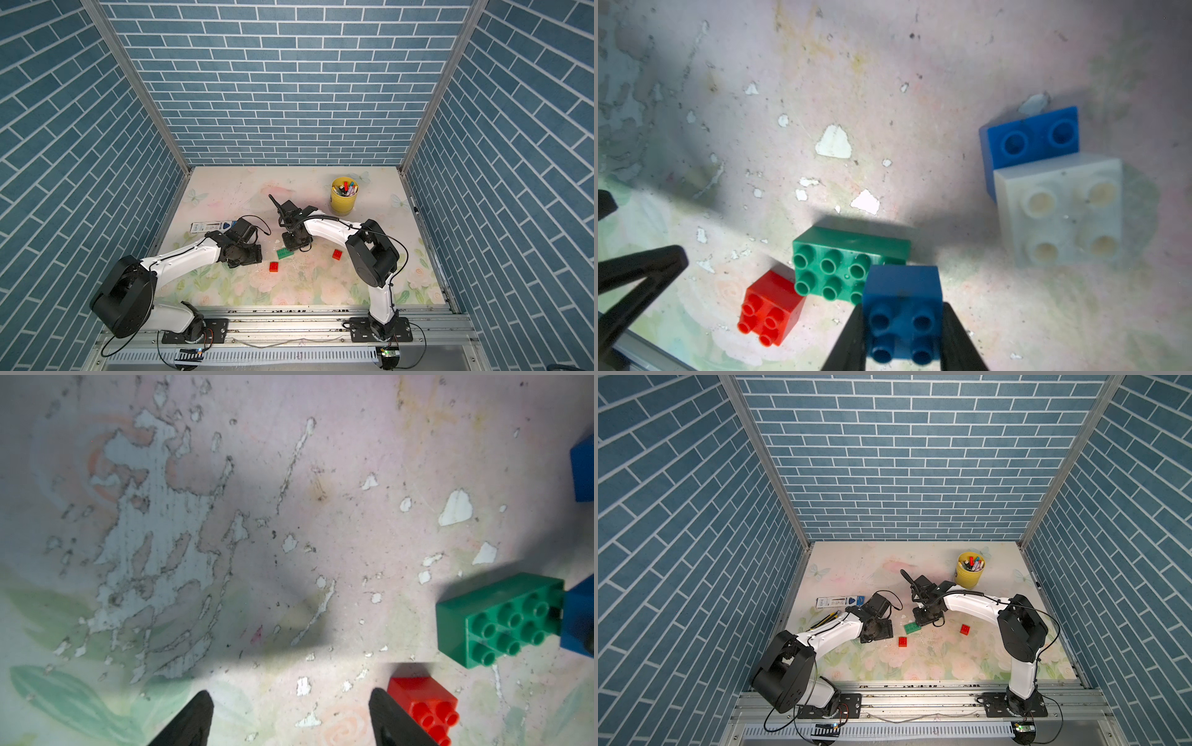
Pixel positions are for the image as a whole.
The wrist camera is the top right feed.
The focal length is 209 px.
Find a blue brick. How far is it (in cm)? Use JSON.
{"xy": [902, 286], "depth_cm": 8.6}
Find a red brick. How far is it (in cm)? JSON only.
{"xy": [771, 308], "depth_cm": 13.3}
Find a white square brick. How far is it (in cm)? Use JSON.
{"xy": [1060, 209], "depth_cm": 6.7}
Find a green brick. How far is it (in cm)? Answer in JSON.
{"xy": [835, 257], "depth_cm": 11.3}
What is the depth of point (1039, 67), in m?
0.092
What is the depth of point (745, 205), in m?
0.141
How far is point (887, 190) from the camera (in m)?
0.120
